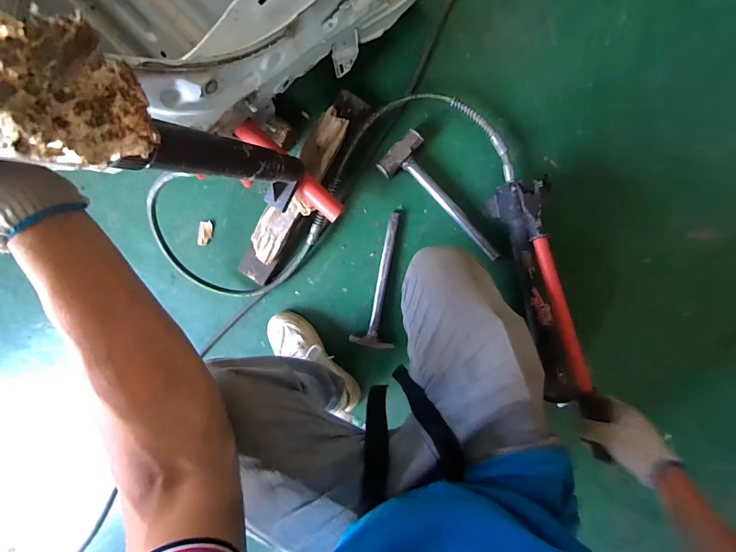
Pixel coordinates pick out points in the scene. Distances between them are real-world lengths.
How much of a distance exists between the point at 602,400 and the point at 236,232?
31.18 inches

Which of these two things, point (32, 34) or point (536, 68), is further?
point (536, 68)

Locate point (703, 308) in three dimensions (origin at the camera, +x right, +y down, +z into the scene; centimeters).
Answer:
(77.2, 7.6, 80.4)

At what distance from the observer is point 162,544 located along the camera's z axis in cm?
24.4

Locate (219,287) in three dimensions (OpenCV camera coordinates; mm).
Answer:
(-344, 27, 805)

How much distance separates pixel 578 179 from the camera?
0.78 meters

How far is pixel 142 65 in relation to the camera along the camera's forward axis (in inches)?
14.44

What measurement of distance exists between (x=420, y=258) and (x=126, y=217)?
745 millimetres

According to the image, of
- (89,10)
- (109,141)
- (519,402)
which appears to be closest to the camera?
(109,141)

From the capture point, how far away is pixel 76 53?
5.14 inches

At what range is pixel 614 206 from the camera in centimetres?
74.6

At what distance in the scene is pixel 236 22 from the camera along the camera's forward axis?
1.357 feet

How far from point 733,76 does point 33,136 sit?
1.03m

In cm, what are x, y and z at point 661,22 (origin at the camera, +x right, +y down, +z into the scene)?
(58.2, -50.2, 69.1)

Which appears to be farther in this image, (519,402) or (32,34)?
(519,402)

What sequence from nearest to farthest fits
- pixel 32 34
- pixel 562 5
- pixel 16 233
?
pixel 32 34 < pixel 16 233 < pixel 562 5

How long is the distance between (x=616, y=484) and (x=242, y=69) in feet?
3.67

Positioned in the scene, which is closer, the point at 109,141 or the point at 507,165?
the point at 109,141

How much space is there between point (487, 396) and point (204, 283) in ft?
2.11

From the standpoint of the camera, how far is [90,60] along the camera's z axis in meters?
0.14

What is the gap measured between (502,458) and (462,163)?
1.854 feet

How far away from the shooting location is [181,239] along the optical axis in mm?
841

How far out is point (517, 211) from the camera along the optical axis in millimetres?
654
